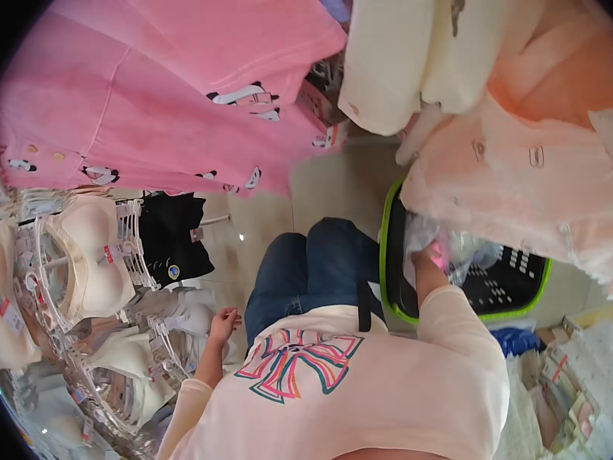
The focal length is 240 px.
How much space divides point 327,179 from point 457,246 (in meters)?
0.554

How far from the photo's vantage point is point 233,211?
114.7 cm

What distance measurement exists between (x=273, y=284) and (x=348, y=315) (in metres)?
0.205

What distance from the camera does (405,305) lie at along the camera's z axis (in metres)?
0.528

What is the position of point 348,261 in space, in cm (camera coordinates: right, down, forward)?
(9.8, 7.4, 54.1)

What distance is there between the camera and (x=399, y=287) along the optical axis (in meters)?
0.509

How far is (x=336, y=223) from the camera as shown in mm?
636

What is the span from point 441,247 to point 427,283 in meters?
0.266

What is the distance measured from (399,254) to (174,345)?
897 mm

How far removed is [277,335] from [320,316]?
122mm

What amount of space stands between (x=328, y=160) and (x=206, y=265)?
0.612 m

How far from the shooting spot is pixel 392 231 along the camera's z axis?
1.690ft

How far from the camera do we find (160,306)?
0.765 m

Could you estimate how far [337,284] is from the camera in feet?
1.622

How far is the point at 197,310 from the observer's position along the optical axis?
29.54 inches

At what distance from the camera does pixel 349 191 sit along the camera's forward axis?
36.46 inches

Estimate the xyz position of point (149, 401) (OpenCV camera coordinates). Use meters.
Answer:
(-0.500, 0.510, 0.452)

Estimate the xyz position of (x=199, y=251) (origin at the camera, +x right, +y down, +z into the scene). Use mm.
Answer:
(-393, 77, 800)
